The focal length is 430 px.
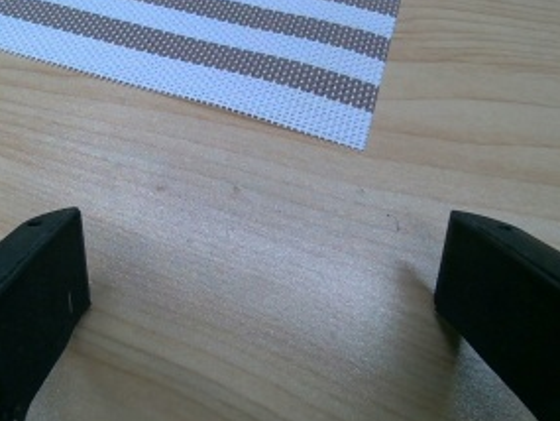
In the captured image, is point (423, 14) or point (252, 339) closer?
point (252, 339)

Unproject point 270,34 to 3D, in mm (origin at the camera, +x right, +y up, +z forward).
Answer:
(-4, 59, 143)

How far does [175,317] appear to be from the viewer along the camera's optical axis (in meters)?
0.10

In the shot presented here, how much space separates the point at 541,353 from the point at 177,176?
0.285ft

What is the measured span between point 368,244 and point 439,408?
39 millimetres

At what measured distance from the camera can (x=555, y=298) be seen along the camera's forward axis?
0.220 ft

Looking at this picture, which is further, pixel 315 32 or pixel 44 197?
pixel 315 32

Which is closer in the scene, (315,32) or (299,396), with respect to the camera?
(299,396)

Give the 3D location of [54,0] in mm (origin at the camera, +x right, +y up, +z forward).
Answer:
(-80, 75, 141)

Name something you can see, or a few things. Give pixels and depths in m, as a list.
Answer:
- placemat (223,34): 0.141 m

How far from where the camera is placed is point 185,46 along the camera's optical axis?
0.14m

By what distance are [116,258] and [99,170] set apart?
27 mm

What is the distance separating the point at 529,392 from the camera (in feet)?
0.24

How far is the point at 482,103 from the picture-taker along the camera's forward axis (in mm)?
140

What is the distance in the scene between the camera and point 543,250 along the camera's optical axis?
76mm

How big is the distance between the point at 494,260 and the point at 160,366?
0.07 meters

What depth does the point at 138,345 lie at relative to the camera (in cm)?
9.4

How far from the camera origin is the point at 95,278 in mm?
100
